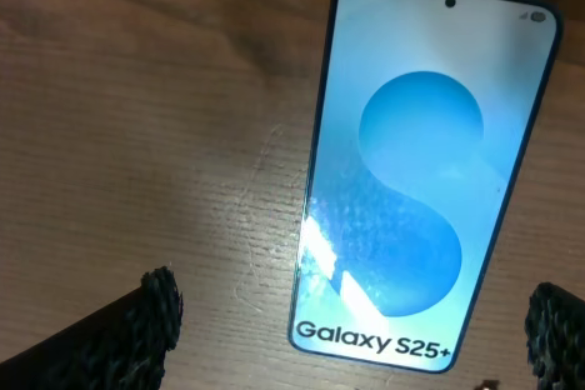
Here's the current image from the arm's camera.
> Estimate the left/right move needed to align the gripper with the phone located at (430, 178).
Right 2.9 cm.
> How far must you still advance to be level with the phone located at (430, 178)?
Approx. 6.0 cm.
